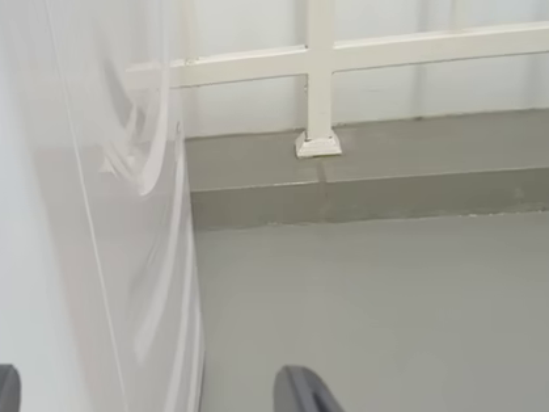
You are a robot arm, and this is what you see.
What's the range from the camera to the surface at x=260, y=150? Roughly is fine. around 1.18 m
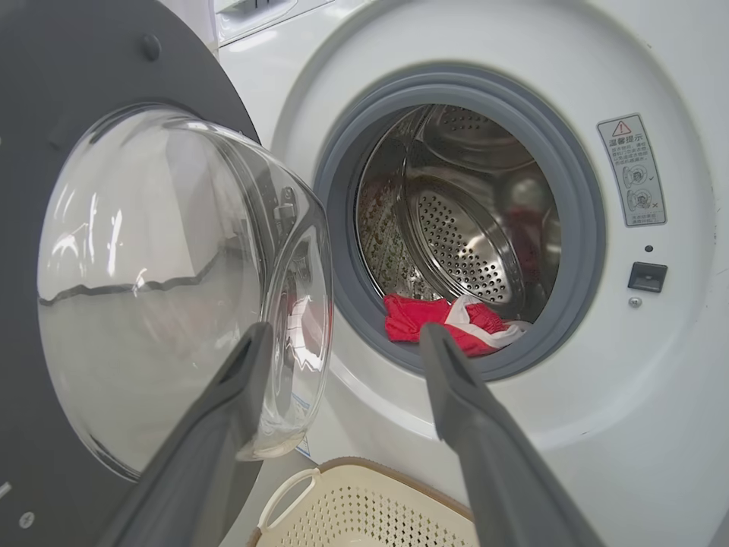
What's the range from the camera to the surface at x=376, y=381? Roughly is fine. around 0.51 m
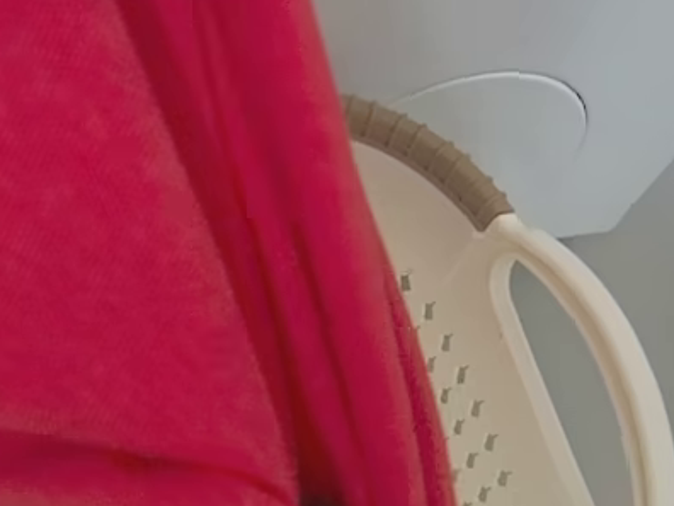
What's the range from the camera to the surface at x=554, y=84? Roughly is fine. around 0.32 m
